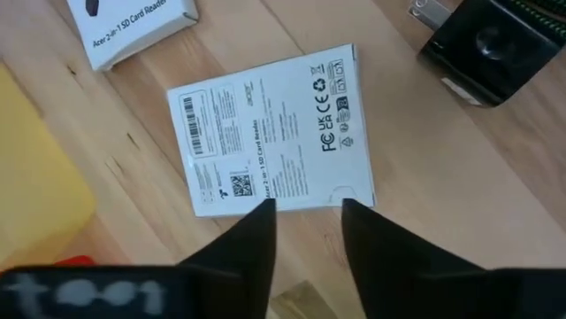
### If this photo were mirrored top-to-bottom, would the black block seen at (482, 44) appear on the right or left of the white printed packet seen at (269, 131)?
right

### Is the black block seen at (482, 44) neither right of the centre nor in the exact middle of the photo?
no

### Does the black block seen at (482, 44) fall short of being as far from the camera as the white printed packet seen at (269, 131)?
yes

### If I tell someone to run a cable straight from the camera to one object, which needs more cable, the white printed packet seen at (269, 131) or the black block seen at (482, 44)?
the white printed packet

### If the photo were rotated 90 degrees clockwise, which would be further left: the white printed packet seen at (269, 131) or the black block seen at (482, 44)?
the white printed packet

